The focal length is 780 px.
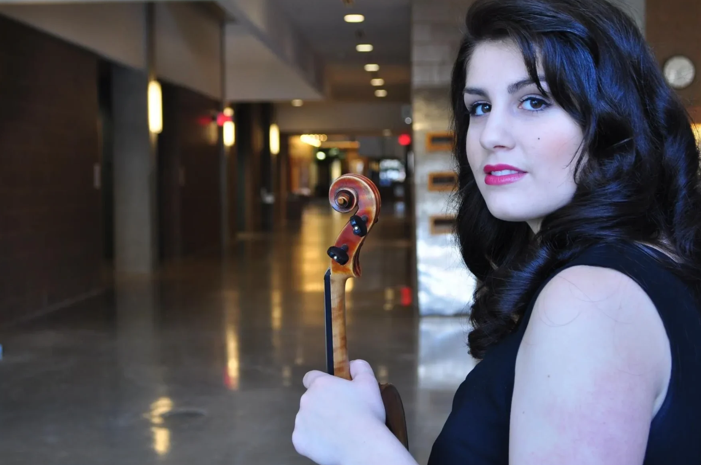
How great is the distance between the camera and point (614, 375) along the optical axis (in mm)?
703

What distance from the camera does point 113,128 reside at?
9.57 meters

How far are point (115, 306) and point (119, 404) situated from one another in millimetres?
3277

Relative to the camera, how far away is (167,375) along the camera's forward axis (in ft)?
15.1

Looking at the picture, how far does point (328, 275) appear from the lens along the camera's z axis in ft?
3.47

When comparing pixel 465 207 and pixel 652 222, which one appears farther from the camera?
pixel 465 207

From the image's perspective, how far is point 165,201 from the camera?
37.1ft

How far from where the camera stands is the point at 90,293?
7.97 metres

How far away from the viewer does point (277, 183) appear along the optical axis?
66.6ft

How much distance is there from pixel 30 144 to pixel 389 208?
22.6m

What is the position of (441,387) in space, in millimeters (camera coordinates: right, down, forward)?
(503, 858, 4282)

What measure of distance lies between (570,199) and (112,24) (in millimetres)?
7905

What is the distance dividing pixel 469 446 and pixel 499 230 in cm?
42

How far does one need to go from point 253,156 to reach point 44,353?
12.4m

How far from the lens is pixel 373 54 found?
39.6 ft

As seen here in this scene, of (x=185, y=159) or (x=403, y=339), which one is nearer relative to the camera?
(x=403, y=339)

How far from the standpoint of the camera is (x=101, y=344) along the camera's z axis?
5.48 metres

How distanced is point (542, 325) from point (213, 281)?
8369 mm

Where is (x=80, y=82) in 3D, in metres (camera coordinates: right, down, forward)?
(-2.69, -1.50, 7.75)

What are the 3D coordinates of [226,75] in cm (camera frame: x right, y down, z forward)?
(-209, -266, 1316)

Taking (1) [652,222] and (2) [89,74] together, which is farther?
(2) [89,74]

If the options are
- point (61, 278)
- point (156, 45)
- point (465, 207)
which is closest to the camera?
point (465, 207)

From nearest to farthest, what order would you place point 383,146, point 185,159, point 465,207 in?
point 465,207
point 185,159
point 383,146
